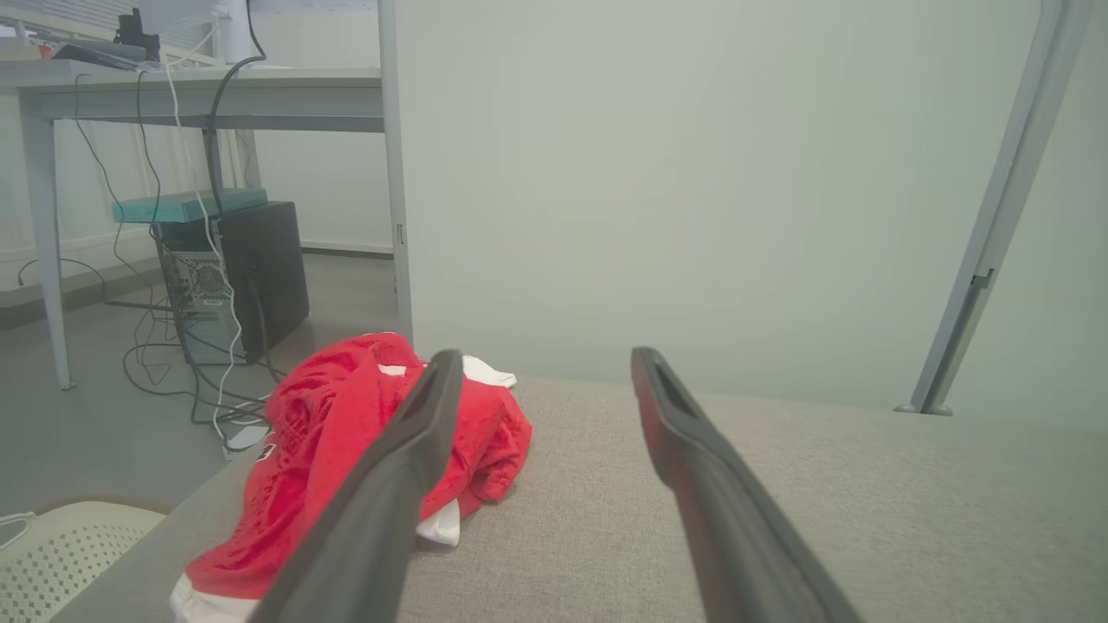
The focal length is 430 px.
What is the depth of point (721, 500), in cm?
6.4
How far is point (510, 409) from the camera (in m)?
0.366
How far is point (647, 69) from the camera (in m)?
0.623
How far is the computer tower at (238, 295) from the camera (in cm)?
122.4
